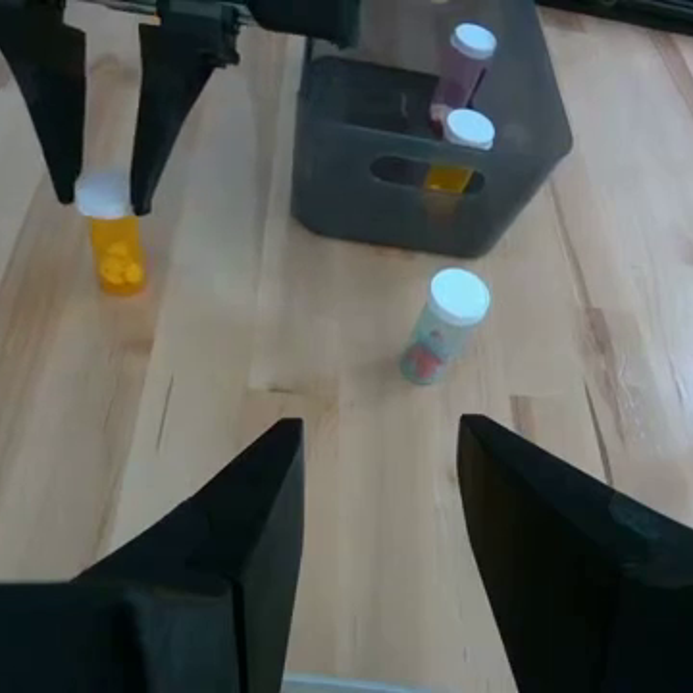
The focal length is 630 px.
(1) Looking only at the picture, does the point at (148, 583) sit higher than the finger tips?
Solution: No.
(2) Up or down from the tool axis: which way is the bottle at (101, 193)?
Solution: It's up in the gripper's frame.
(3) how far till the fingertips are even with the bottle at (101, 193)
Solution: 0.166 metres more.
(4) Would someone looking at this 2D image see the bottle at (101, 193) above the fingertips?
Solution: Yes.
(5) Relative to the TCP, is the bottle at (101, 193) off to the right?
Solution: No.
